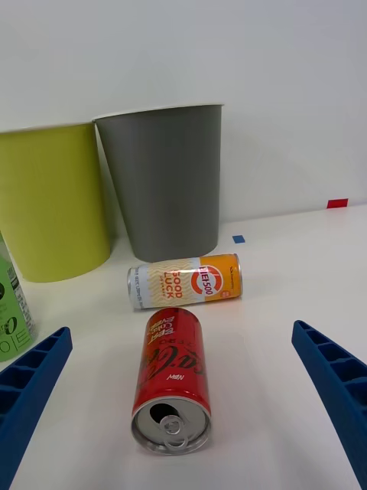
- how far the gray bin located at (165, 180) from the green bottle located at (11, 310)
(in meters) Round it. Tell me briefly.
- Close to 0.25 meters.
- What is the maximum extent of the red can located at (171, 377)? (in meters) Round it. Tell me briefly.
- Probably 0.11 meters.
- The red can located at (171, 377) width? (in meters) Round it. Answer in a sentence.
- My estimate is 0.05 meters.
